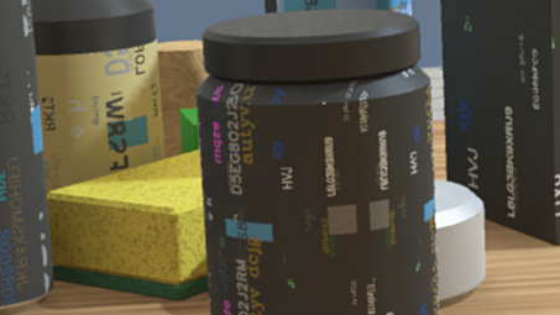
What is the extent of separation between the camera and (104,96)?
30.96 inches

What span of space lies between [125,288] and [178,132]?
0.233 m

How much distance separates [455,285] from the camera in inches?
27.07

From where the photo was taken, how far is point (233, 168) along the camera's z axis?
0.589 meters

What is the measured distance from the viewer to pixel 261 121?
1.901ft

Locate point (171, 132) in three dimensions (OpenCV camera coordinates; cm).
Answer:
(-5.5, -1.2, 95.6)

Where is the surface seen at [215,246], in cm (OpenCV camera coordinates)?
(-2.0, 2.8, 60.5)

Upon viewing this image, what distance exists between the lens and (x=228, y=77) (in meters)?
0.588

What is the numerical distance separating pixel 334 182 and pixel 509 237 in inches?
8.77

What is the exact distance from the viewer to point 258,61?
1.900ft

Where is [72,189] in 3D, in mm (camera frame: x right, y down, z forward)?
(-82, 13, 752)

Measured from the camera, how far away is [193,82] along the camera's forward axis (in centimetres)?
95.0

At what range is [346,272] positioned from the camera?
0.585 meters

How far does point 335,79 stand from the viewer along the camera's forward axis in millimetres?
577
